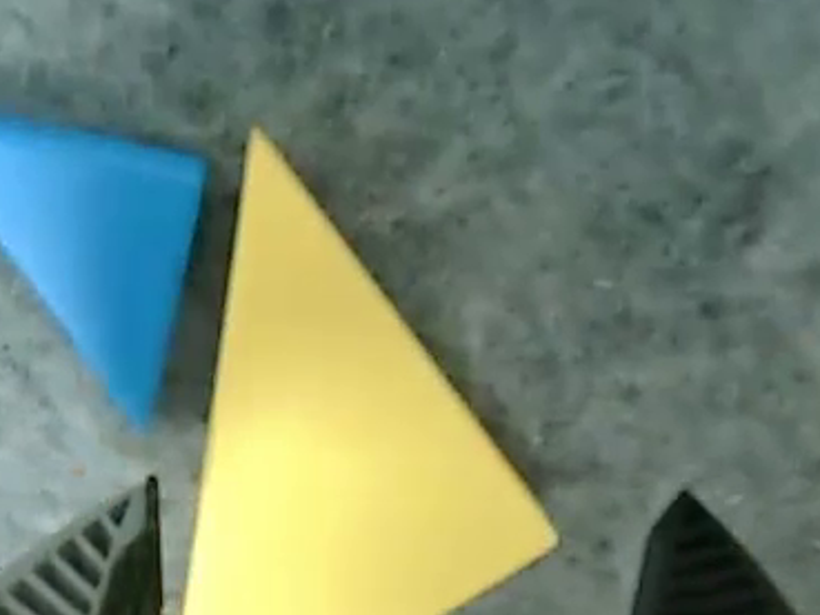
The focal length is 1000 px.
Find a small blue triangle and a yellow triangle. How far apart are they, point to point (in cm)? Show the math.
Small blue triangle: at (76, 223), depth ~ 11.7 cm
Yellow triangle: at (332, 491), depth ~ 13.0 cm
Difference across the image ~ 4.5 cm
Depth difference = 13.0 - 11.7 = 1.3 cm
Distance = sqrt(difference across the image**2 + depth difference**2) = sqrt(4.5**2 + 1.3**2) = 4.7 cm
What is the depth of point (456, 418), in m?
0.127
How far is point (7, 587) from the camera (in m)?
0.102
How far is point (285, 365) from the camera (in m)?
0.124
